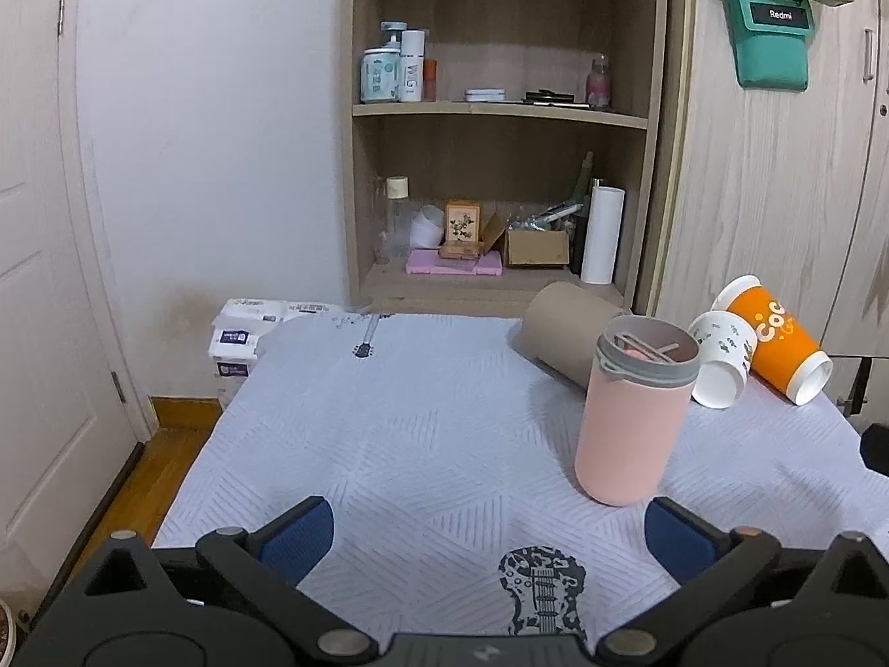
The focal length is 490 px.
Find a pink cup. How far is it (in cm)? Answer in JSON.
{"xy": [646, 362], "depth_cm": 24.8}
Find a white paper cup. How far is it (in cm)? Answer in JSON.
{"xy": [726, 338], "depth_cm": 40.8}
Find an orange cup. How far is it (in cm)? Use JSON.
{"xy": [791, 362], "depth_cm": 41.1}
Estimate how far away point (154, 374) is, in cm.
129.9
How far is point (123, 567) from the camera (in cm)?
7.3
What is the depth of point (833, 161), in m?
0.60
